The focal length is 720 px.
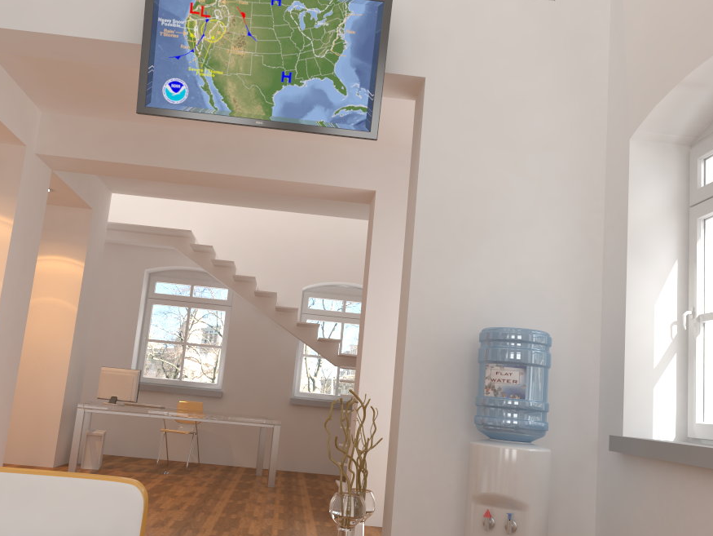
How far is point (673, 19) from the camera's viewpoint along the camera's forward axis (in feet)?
12.2

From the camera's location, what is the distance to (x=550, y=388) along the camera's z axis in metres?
4.11

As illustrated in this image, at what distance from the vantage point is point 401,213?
675 cm

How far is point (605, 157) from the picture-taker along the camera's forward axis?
438 centimetres

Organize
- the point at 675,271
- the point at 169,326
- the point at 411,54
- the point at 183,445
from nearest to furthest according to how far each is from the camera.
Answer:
the point at 675,271
the point at 411,54
the point at 183,445
the point at 169,326

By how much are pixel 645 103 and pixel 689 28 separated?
472 millimetres

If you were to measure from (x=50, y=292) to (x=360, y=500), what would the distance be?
5.75 m

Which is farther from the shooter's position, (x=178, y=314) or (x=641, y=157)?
(x=178, y=314)

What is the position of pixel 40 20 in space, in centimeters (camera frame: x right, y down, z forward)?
(-186, -145, 420)

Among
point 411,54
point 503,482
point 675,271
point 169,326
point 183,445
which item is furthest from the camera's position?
point 169,326

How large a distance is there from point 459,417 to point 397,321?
257cm

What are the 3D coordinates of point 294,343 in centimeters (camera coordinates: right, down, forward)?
(-89, 109, 1037)

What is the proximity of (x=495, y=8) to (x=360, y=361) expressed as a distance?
3.30 m

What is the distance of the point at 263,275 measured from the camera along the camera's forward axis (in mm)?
10498

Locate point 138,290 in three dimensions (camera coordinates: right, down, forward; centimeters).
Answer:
(-313, 33, 1029)

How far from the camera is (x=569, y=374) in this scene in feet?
13.6

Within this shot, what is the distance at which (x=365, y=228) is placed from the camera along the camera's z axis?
1076cm

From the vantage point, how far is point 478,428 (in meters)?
3.76

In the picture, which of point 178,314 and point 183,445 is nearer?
point 183,445

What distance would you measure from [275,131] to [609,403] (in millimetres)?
3898

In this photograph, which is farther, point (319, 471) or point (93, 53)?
point (319, 471)

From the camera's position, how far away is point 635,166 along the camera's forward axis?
4056mm

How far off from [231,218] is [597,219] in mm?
7103
